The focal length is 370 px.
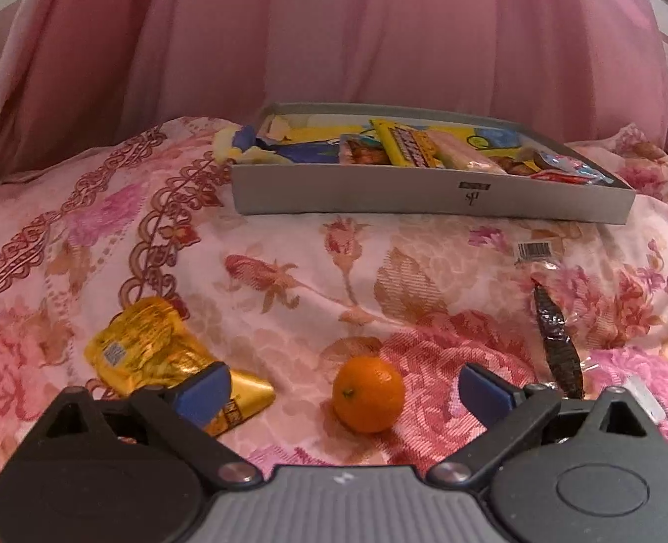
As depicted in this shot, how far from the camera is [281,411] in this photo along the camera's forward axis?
0.566 feet

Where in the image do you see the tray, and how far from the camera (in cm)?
[430,198], 24.3 cm

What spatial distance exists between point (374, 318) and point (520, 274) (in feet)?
0.354

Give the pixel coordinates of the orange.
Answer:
[369, 401]

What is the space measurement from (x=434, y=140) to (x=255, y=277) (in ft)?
0.703

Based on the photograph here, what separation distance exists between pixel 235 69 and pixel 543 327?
0.530m

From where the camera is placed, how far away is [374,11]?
45.9 cm

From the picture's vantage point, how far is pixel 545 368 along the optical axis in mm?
195

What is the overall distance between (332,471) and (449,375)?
0.511ft

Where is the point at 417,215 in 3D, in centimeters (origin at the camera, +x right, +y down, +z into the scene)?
(5.8, -3.9, 24.8)

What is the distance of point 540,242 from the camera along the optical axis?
24.1 cm

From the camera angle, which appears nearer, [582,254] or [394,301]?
[394,301]

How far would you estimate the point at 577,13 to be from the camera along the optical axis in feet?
1.148

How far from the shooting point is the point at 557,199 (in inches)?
9.66

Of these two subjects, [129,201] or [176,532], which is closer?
[176,532]

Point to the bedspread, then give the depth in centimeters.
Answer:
[293, 275], 21.8 centimeters

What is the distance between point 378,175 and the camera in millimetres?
233

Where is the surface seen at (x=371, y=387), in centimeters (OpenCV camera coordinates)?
(1.7, 5.4, 16.5)

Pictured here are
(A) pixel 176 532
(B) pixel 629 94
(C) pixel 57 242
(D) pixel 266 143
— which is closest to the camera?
(A) pixel 176 532

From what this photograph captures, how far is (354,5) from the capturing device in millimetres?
466
